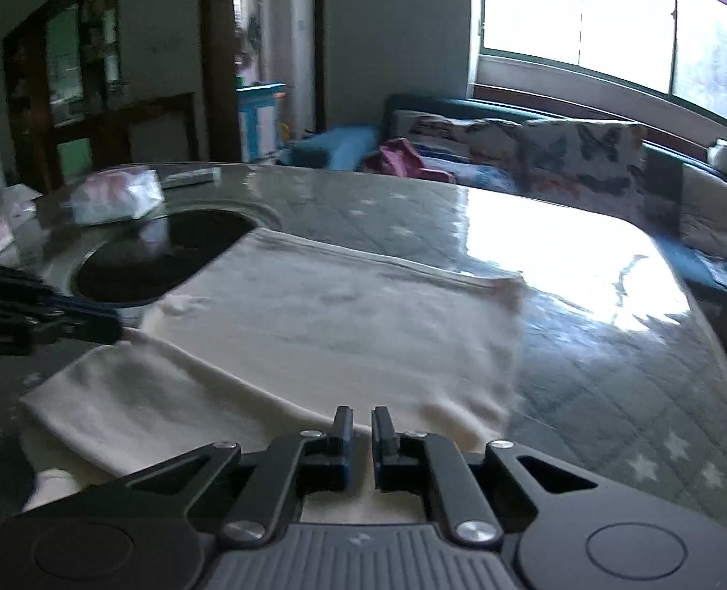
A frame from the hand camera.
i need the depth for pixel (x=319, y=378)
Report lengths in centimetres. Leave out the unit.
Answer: 24.1
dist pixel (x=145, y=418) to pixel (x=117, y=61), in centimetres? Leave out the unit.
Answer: 317.7
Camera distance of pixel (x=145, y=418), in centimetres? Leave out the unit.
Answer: 20.2
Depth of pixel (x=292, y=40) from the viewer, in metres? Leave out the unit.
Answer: 3.640
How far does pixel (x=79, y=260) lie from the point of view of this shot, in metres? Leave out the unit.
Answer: 0.404
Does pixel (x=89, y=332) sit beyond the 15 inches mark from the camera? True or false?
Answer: False
